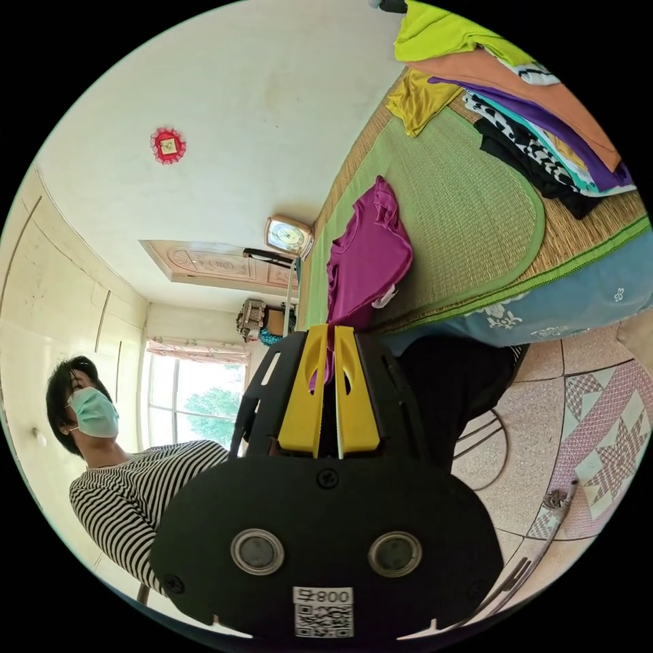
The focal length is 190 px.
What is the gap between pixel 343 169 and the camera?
0.872 meters

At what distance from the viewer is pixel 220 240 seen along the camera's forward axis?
5.115 feet

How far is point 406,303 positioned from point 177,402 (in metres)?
4.437

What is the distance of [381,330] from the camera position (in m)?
0.453

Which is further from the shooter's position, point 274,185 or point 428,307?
point 274,185

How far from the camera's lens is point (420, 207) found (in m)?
0.351

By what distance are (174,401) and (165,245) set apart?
10.149 feet

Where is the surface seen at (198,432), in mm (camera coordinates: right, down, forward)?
(-2660, 2081, 3049)

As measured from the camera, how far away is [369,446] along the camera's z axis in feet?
0.192

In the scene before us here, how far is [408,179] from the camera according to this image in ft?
1.255

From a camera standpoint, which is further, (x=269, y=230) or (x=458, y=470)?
(x=269, y=230)

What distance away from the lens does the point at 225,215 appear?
4.162 feet

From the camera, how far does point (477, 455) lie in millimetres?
578

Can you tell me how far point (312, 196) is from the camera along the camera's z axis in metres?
1.151

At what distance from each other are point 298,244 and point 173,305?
324.8 centimetres

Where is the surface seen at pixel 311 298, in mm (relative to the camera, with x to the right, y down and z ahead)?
(-101, -212, 1233)

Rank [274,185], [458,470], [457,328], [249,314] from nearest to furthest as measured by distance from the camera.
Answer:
[457,328] → [458,470] → [274,185] → [249,314]

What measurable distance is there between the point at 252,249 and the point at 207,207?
25.34 inches

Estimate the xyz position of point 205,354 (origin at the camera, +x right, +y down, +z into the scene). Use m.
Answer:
(-2.334, 0.448, 3.176)

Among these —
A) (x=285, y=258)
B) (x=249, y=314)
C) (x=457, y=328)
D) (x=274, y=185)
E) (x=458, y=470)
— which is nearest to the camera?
(x=457, y=328)

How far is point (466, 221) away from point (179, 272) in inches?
124.92

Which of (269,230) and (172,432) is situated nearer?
(269,230)

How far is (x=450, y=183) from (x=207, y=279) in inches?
117.70
